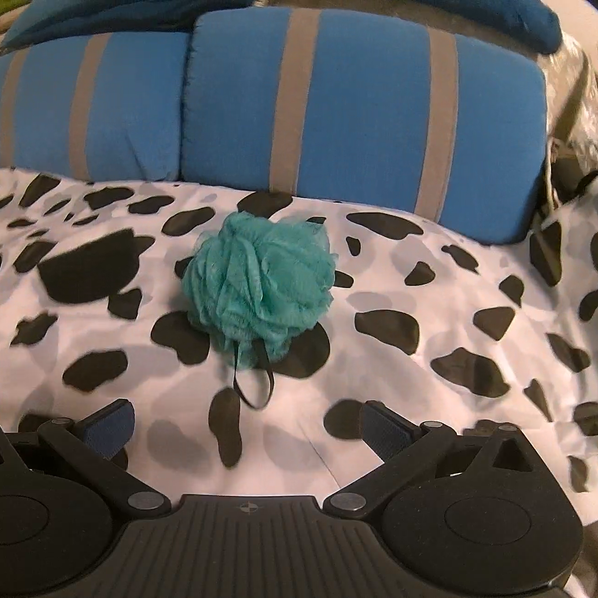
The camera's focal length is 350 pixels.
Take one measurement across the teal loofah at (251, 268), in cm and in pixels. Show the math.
True span ≈ 11.0 cm
Endpoints: (216, 234), (311, 328)
Apparent span = sqrt((311 - 216)^2 + (328 - 234)^2) = 134 px
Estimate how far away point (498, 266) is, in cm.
39.6
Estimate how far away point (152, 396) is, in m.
0.271
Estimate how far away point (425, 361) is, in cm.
28.9
